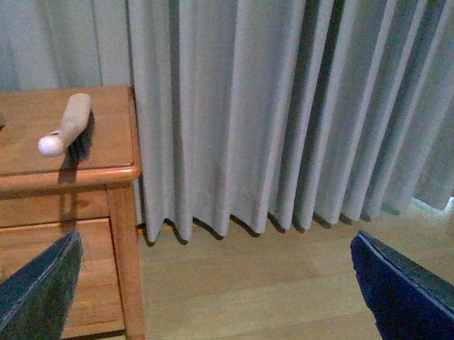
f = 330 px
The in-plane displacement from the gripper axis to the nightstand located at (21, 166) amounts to 9.5 in left and 6.3 in down.
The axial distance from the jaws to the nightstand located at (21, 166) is 12.9 in.
